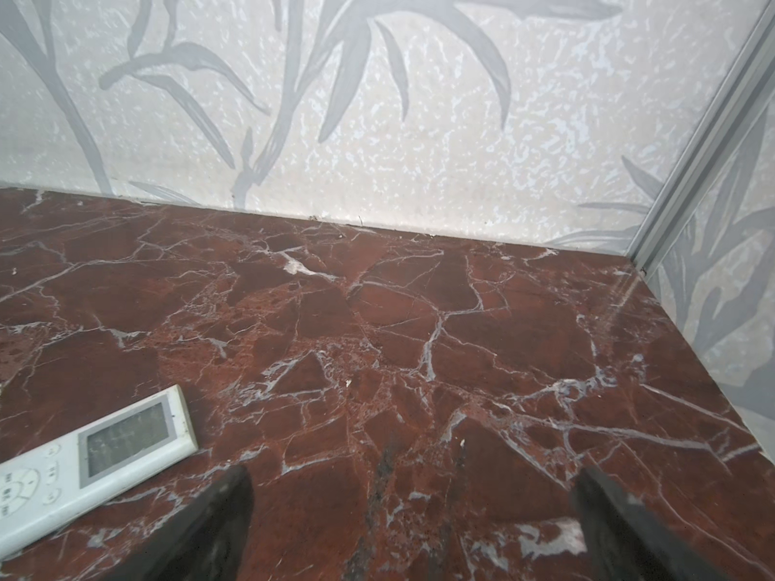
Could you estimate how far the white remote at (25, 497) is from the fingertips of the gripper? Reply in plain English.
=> It measures 24.4 centimeters.
